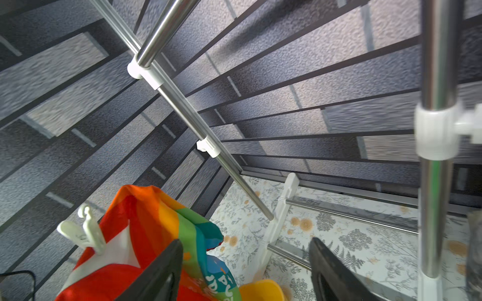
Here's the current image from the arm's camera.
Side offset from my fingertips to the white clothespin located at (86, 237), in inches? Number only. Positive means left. +7.4
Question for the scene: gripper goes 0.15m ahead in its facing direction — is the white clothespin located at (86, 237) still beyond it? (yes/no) no
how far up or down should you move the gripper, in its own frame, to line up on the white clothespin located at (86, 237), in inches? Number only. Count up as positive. -3.4
